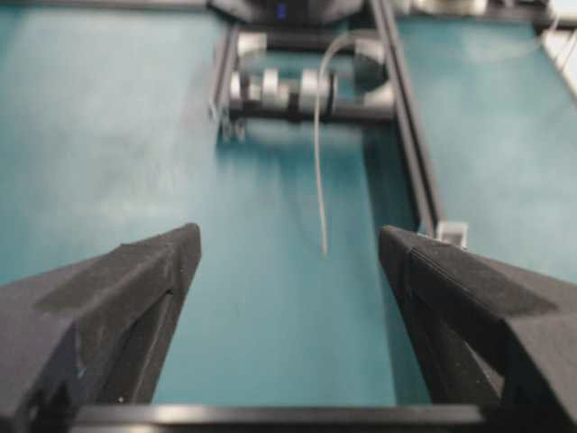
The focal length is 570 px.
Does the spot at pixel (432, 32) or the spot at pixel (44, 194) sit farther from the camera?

spot at pixel (432, 32)

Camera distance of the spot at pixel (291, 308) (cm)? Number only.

39.8

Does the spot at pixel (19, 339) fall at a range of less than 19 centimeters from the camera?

Yes

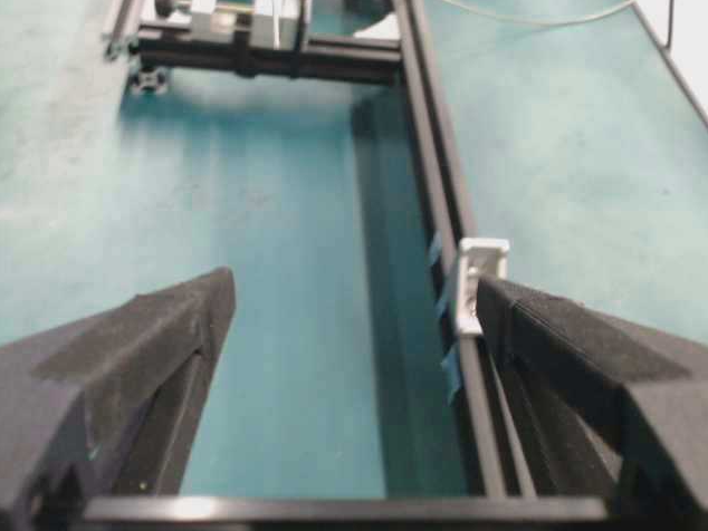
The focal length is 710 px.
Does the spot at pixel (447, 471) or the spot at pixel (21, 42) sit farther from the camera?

spot at pixel (21, 42)

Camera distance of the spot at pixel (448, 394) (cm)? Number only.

31.0

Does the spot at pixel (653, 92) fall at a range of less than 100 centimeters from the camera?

Yes

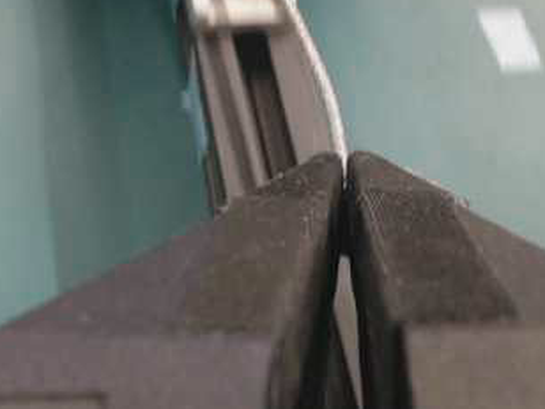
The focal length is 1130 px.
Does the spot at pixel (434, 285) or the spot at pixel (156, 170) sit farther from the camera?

spot at pixel (156, 170)

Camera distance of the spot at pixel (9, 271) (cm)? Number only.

13.8

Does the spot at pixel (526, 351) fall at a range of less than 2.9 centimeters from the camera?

No

